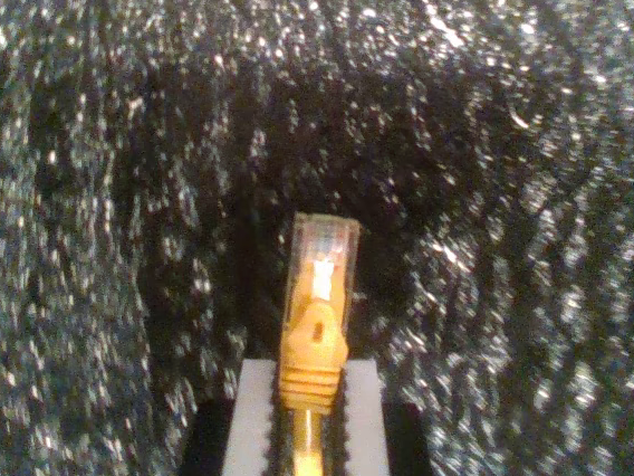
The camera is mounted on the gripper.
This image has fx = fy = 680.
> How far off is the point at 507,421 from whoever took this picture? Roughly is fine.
It's 170 millimetres away.
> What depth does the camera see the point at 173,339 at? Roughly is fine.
Maybe 152 millimetres.
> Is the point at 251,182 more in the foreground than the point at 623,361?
Yes.
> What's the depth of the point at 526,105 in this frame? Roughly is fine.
About 142 millimetres from the camera.
